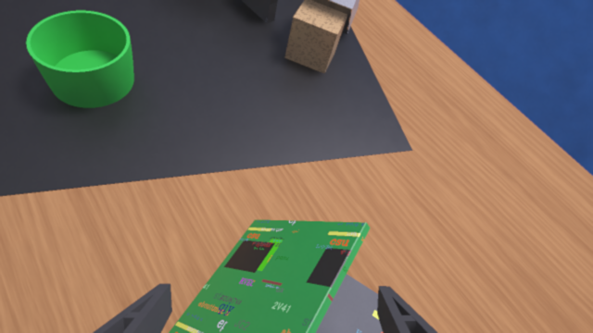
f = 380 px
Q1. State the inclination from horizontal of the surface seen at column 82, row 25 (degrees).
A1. 87°

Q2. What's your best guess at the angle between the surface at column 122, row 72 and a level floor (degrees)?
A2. 86°

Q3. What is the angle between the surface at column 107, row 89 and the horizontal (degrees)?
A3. 85°

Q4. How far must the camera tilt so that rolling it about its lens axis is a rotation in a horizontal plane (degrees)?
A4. 35°

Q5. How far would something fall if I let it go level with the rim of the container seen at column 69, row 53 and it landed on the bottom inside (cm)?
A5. 4cm

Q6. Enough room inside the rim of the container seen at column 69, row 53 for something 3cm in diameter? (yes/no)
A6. Yes

